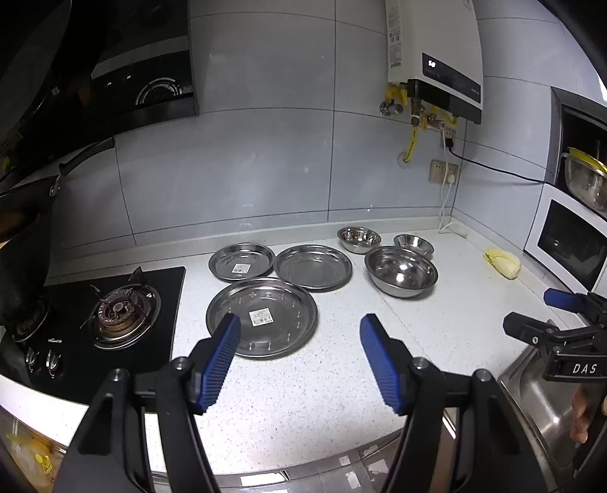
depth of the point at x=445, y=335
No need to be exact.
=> About 373 mm from the camera.
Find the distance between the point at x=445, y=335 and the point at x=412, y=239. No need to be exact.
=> I get 382 mm.
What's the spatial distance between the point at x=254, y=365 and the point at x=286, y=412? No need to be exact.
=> 94 mm or so.
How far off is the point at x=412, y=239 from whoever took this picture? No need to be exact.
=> 684 mm.
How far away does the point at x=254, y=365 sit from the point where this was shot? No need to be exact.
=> Maybe 334 mm.
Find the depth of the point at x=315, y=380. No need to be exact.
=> Looks like 315 mm.
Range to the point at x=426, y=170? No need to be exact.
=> Approximately 684 mm.
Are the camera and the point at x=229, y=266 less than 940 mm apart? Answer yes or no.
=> Yes
